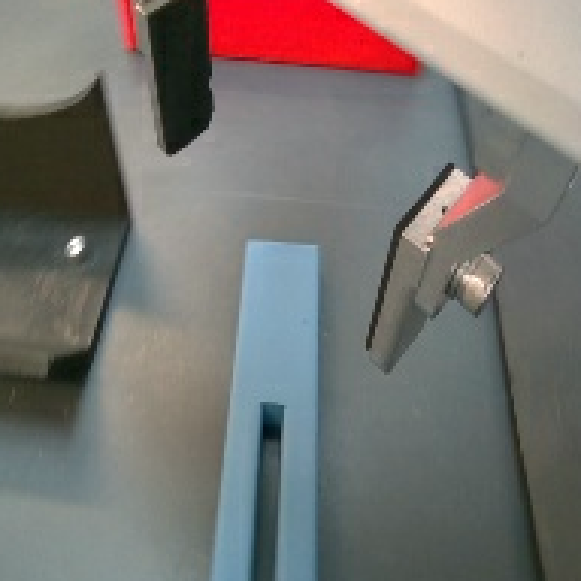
The estimated depth of the surface at [340, 446] from the camera is 217 millimeters.
The distance between the camera and the surface at [131, 19] comes out to 357 millimeters.
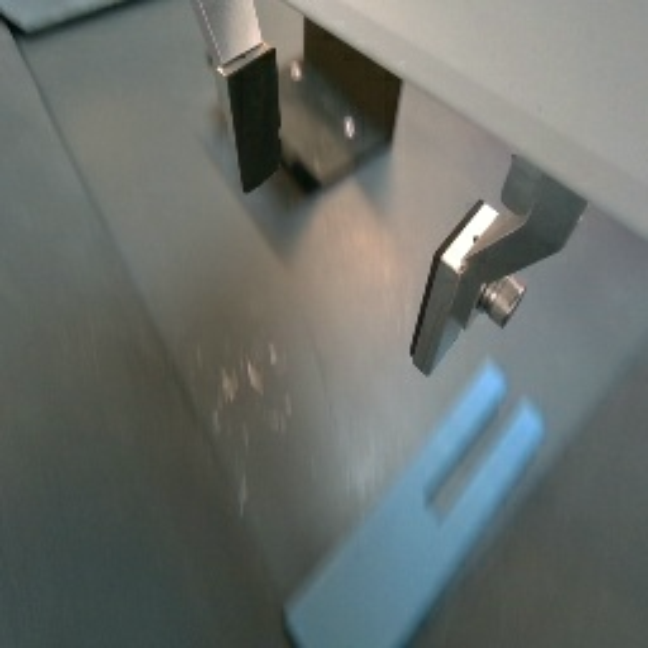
The estimated depth of the surface at [439, 84] from the camera is 70 millimeters.
The distance between the camera and the surface at [148, 310] comes out to 252 millimeters.
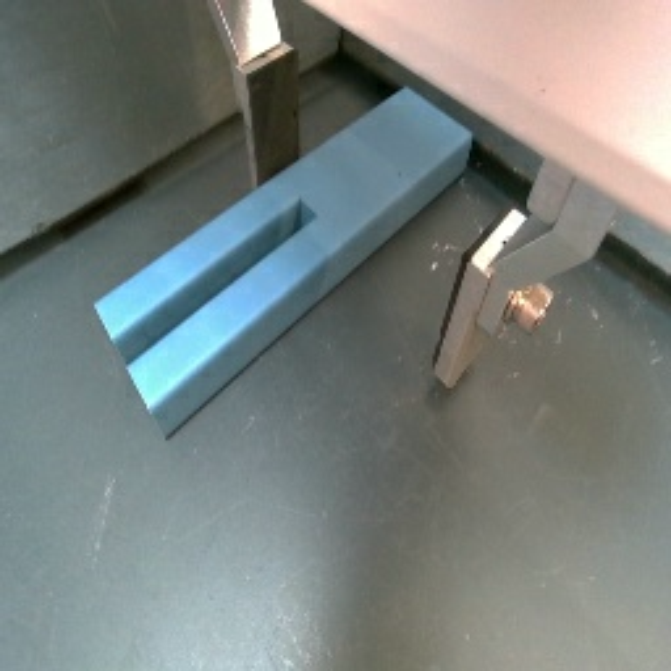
The estimated depth of the surface at [632, 163] from the camera is 57 millimeters.
The distance between the camera and the surface at [226, 237] comes out to 144 millimeters.
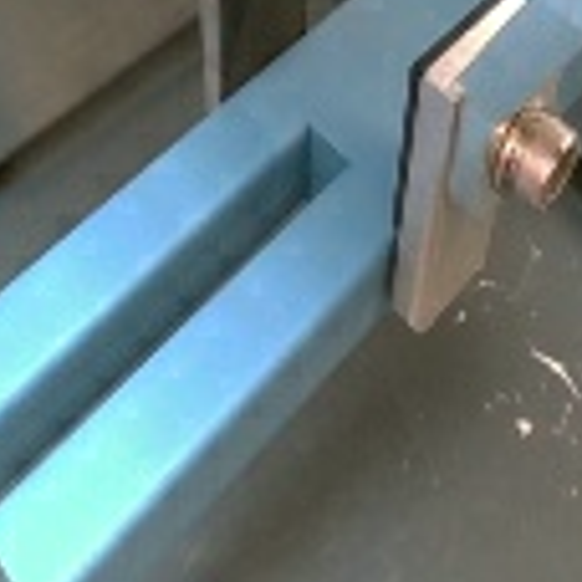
The estimated depth of the surface at [140, 79] from the camera is 243 millimeters.
The distance between the camera and the surface at [533, 33] comes out to 107 millimeters.
